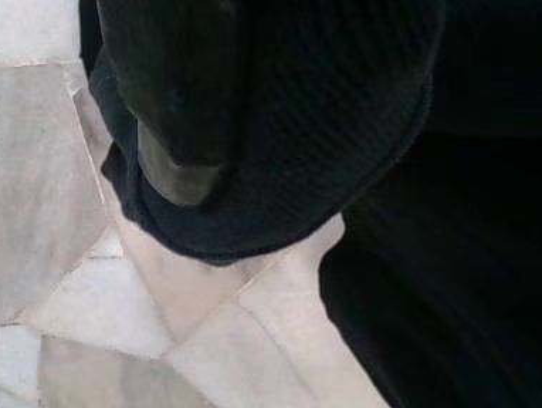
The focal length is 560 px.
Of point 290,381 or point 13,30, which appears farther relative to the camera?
point 290,381

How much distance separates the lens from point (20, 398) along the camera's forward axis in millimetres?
751

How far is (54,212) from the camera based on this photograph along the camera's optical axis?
0.681 metres

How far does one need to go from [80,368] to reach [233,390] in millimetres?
217

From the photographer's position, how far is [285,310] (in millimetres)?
765

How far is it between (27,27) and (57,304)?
34.5cm

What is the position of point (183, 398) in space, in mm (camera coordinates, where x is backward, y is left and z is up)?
(-783, 125, -277)

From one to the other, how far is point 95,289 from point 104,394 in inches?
6.48

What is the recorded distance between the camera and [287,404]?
2.652ft

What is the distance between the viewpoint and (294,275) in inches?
29.62

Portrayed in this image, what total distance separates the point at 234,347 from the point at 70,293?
23.5 cm

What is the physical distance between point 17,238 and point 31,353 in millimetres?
168

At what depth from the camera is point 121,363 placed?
0.754 metres

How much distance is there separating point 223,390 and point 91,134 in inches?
15.69

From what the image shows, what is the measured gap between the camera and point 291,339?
0.779 m

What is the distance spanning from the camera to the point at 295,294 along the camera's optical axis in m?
0.761

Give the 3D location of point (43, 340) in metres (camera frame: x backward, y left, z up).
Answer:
(-0.730, 0.309, -0.184)

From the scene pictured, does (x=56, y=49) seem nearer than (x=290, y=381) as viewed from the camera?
Yes

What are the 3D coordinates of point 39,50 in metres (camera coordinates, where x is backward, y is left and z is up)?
(-0.621, 0.261, 0.173)

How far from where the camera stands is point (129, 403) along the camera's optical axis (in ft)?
2.542
